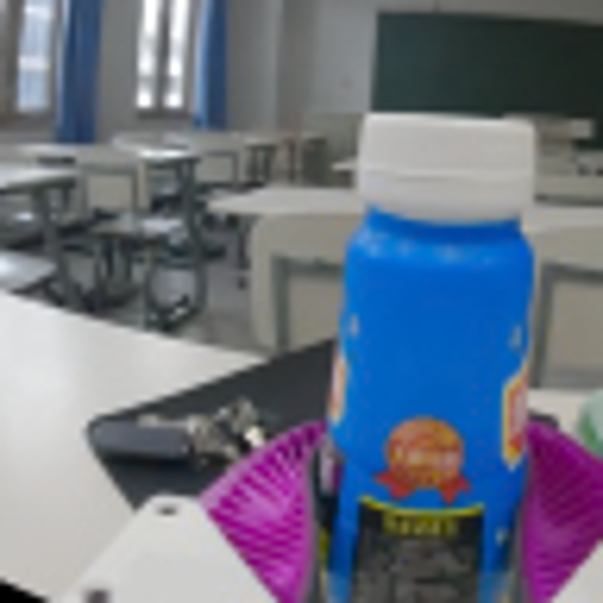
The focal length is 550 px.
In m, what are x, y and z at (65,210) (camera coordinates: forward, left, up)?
(2.673, 1.258, 0.418)

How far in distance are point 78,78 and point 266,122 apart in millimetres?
2652

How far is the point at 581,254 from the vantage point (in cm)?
88.2

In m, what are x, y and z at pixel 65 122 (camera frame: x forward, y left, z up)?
(3.834, 1.895, 1.274)

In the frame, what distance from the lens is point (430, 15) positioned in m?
5.39

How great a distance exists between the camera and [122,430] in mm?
330

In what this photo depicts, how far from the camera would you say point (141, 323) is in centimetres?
260.6

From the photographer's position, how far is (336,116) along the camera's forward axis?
4.47 m

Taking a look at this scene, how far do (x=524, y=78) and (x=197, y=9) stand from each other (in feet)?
12.12

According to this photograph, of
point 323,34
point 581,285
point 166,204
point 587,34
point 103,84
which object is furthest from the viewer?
point 323,34

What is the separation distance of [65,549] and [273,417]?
0.574 ft

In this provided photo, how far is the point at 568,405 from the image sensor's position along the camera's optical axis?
388 mm

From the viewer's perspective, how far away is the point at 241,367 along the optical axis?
428 millimetres

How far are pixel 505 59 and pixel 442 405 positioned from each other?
241.73 inches

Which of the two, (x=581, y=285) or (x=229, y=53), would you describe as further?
(x=229, y=53)

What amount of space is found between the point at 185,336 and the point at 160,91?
3540mm

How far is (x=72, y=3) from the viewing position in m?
3.50

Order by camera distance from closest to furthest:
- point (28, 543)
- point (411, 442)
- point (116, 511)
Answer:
point (411, 442), point (28, 543), point (116, 511)

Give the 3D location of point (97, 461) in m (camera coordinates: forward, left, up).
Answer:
(0.326, 0.135, -0.106)

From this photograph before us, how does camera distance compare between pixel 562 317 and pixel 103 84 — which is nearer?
pixel 562 317

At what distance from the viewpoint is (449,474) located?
0.11 m

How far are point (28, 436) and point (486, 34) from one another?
611.7 centimetres
